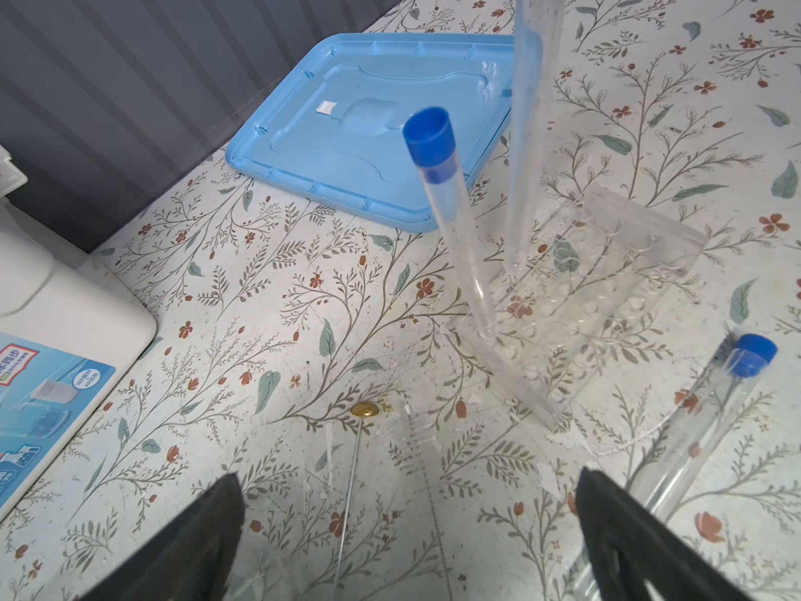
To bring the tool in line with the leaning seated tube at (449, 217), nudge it right.
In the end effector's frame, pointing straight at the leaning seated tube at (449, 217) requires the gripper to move up.
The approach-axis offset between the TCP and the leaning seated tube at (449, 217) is 3in.
